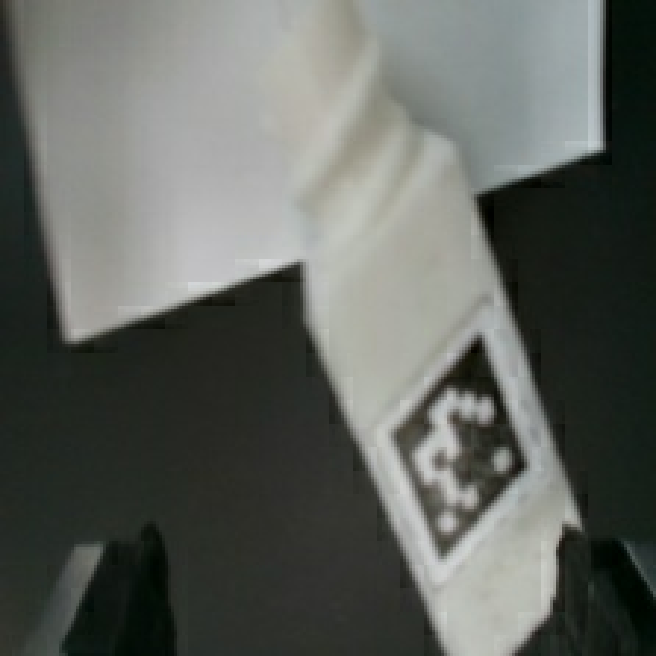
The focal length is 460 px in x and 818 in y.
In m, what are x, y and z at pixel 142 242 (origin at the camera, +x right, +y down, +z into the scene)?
(-0.042, -0.011, 0.107)

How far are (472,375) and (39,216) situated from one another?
95 mm

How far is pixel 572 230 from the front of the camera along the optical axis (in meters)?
0.117

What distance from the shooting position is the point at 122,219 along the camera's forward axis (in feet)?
0.348

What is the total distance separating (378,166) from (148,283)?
0.058 m

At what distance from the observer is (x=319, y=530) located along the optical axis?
12.4 cm

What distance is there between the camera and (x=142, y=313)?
0.360ft

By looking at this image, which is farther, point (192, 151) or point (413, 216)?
point (192, 151)

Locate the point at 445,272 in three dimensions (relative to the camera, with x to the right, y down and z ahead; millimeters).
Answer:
(21, -6, 84)

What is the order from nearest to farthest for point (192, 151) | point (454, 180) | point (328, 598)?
point (454, 180) < point (192, 151) < point (328, 598)

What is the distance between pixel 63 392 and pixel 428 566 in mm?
87

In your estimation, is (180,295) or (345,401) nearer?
(345,401)

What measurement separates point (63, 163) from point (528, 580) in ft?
0.366

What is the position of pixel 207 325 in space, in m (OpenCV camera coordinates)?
(-0.029, 0.000, 0.112)

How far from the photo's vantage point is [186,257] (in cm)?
10.9

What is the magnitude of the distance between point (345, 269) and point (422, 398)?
2.0 centimetres

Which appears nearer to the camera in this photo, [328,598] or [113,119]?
[113,119]

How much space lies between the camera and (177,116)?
0.340ft

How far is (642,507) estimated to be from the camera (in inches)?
5.26

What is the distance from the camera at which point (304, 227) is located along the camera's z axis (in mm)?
110

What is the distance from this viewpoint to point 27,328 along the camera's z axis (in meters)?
0.108

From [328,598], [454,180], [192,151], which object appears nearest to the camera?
[454,180]
